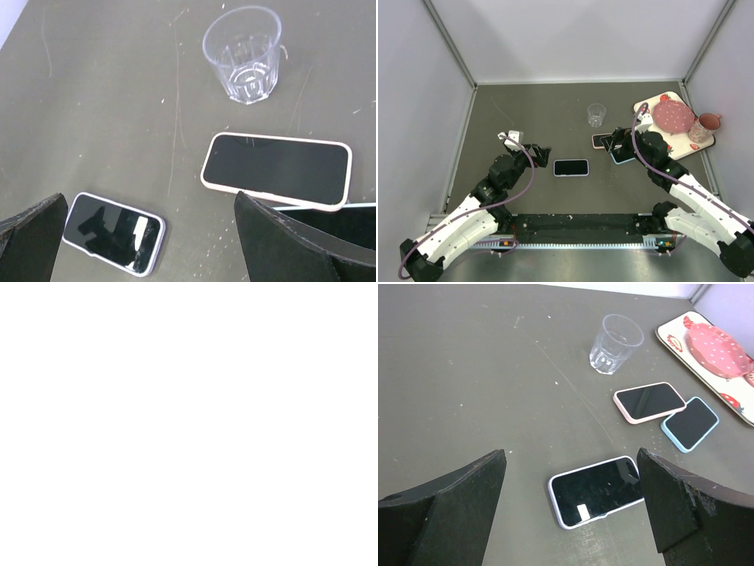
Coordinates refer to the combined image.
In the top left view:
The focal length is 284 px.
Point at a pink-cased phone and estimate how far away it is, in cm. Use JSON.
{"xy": [276, 168], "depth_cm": 31.0}
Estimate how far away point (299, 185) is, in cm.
29.2
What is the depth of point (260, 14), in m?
0.315
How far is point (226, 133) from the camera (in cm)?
35.4
